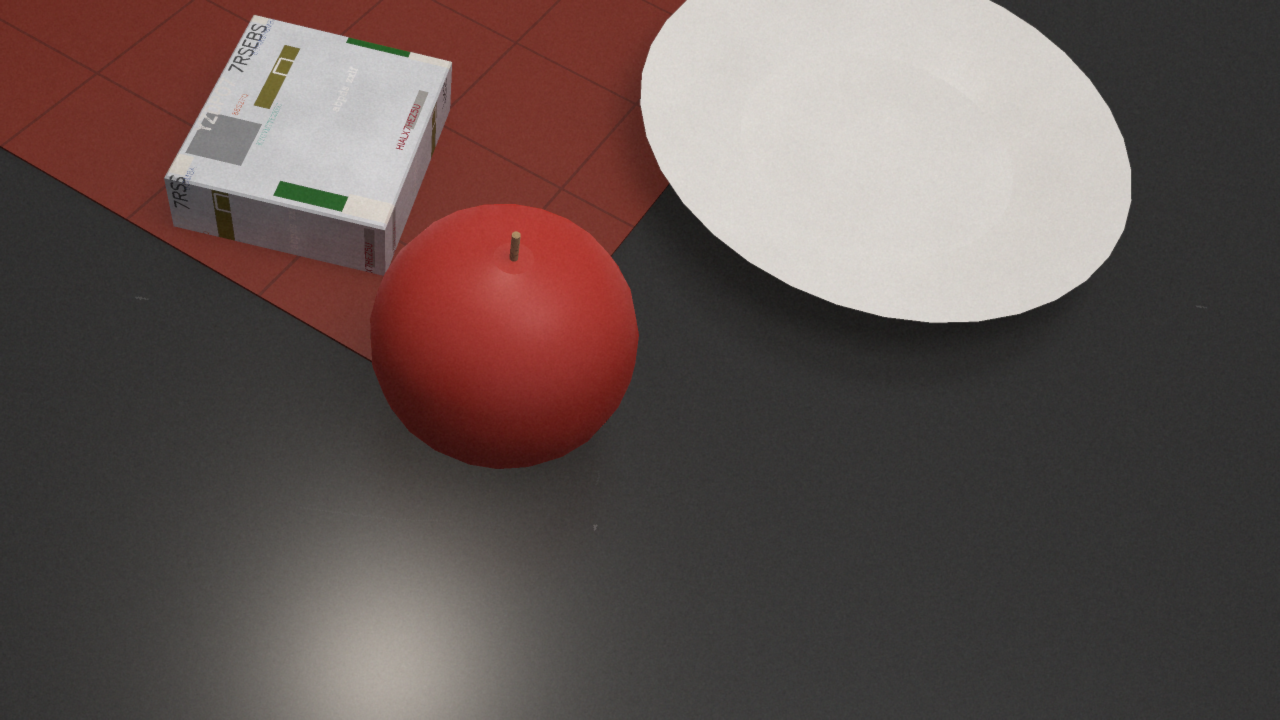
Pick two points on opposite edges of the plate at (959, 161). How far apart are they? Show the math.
Real span ≈ 18.9 cm
Edge pixels: (657, 161), (1128, 161)
Apparent span = 1128 - 657 = 471 px
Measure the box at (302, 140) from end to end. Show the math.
Real span ≈ 7.9 cm
Edge pixels: (198, 116), (425, 170)
Apparent span = sqrt((425 - 198)^2 + (170 - 116)^2) = 233 px
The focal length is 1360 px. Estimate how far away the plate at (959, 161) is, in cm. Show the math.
Depth = focal length * real span / apparent span = 1360 * 18.9 / 471 = 54.6 cm
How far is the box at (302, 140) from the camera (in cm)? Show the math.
Depth = focal length * real span / apparent span = 1360 * 7.9 / 233 = 46.1 cm
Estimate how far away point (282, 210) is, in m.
0.45
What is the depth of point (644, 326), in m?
0.48
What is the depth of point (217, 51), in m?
0.52
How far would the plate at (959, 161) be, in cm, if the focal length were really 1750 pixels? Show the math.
Depth = focal length * real span / apparent span = 1750 * 18.9 / 471 = 70.2 cm
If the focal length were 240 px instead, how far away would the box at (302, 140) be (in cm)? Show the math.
Depth = focal length * real span / apparent span = 240 * 7.9 / 233 = 8.1 cm
